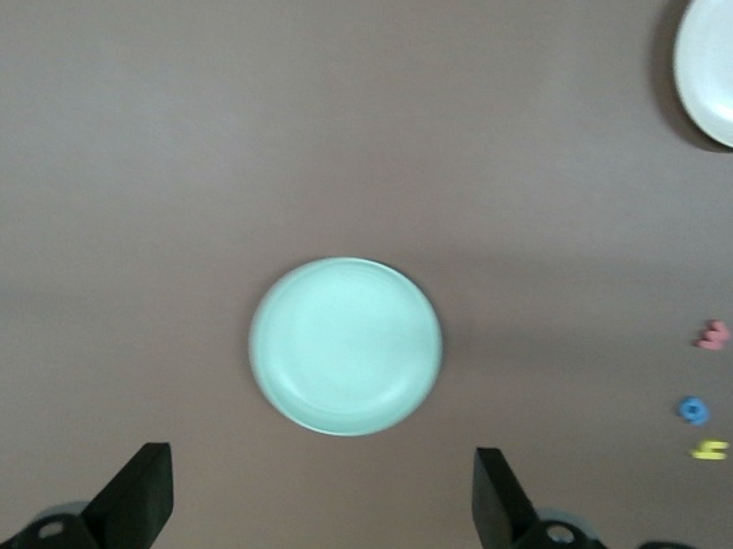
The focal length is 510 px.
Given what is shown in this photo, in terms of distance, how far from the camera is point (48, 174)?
0.524 meters

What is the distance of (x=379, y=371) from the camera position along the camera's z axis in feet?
1.891

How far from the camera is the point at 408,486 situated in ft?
1.996

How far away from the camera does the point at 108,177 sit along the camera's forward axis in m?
0.529

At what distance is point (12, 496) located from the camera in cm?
58.0

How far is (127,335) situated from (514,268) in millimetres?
435

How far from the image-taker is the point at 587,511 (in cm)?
63.2

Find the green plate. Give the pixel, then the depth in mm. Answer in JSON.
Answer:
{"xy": [346, 345], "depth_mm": 570}

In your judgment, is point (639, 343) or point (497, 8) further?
point (639, 343)

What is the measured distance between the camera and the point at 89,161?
525mm

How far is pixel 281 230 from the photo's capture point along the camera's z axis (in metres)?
0.550

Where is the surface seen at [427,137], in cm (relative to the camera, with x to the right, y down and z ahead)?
(6.4, -14.4, 54.4)

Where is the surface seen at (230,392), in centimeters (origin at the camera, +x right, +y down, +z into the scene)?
(-15.5, 13.4, 57.6)

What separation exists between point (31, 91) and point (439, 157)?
1.390ft

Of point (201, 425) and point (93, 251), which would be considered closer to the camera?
point (93, 251)

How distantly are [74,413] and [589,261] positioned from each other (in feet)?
1.989

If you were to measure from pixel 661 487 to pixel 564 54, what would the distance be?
20.79 inches
